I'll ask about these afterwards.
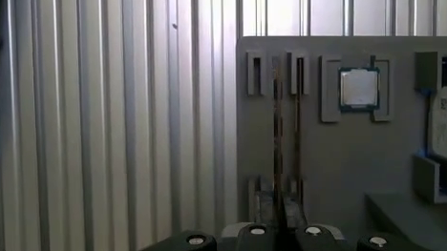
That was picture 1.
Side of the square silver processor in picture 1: right.
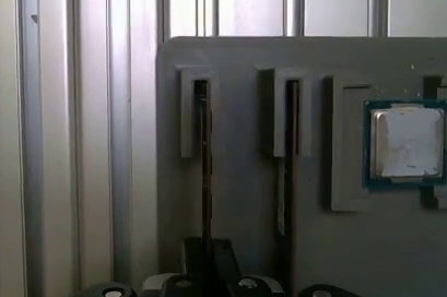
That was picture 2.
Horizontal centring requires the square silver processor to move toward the left.
